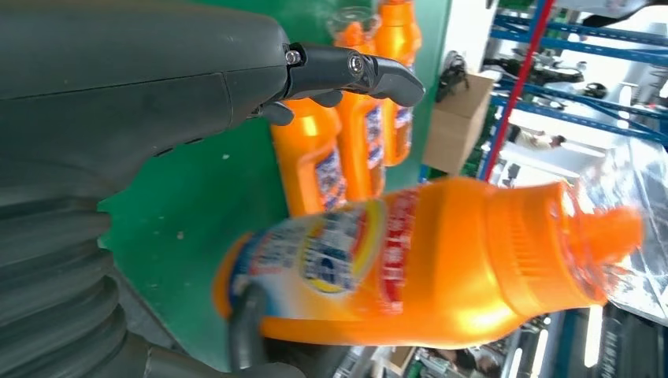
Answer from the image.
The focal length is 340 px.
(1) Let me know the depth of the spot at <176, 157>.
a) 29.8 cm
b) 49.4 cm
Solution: a
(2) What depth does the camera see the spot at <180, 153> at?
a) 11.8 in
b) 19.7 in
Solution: a
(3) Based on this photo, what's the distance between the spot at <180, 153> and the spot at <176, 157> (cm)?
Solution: 0.6 cm
